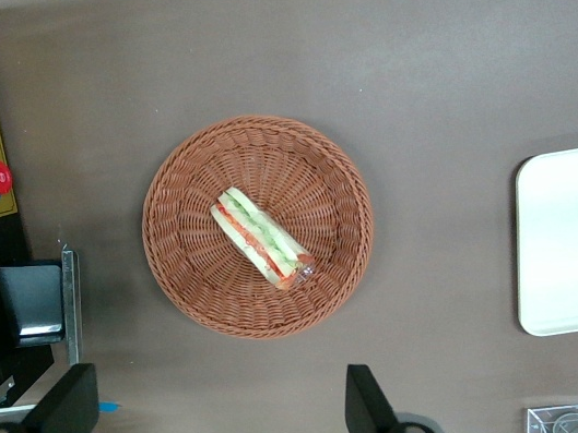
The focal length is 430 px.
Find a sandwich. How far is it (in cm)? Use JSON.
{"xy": [261, 236], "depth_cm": 50.4}
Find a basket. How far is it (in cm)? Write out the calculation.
Location: (190, 187)
Edge pixels: (155, 278), (360, 176)
Apparent span = sqrt((360 - 155)^2 + (278 - 176)^2) = 229 px
Real span: about 29.4 cm
Depth = focal length * real span / apparent span = 430 * 29.4 / 229 = 55.2 cm
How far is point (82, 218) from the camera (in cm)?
60.0
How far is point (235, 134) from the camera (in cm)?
52.1
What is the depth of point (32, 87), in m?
0.557
